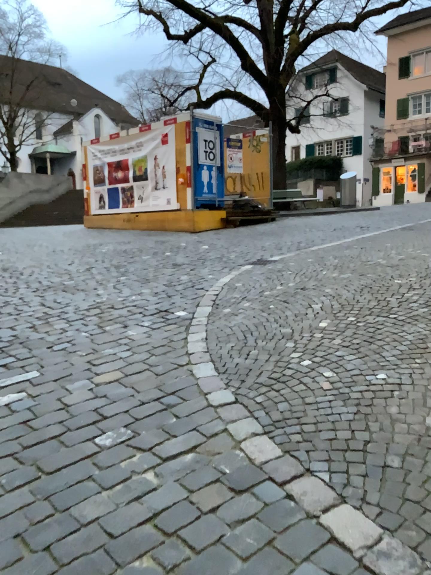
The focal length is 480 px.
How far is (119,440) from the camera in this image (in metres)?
2.39

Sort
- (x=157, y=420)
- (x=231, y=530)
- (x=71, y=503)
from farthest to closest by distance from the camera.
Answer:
(x=157, y=420) → (x=71, y=503) → (x=231, y=530)

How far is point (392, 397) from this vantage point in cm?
261

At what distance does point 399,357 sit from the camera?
3090mm

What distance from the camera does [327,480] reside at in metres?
2.03

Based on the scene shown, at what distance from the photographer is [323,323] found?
12.9 ft

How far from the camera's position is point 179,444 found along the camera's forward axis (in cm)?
236

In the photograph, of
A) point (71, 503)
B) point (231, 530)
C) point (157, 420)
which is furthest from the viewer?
point (157, 420)

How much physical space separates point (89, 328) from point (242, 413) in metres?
1.99

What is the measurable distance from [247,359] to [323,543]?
5.68ft

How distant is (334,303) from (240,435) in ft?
7.68

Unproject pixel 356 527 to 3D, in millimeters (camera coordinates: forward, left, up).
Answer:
(1768, -525, -909)

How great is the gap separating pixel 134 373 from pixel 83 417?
0.65m

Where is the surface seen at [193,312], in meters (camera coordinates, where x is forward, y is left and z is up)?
(4.61, 0.21, -0.30)

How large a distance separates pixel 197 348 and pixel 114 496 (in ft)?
5.84

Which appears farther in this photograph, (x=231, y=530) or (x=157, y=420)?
(x=157, y=420)

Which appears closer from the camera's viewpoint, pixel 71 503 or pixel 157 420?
pixel 71 503

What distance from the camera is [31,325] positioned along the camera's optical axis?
4285mm

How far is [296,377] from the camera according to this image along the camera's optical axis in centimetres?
300

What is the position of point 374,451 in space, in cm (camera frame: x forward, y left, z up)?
(218, -73, -78)

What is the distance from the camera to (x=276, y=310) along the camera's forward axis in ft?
14.7

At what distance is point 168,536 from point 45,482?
645 millimetres
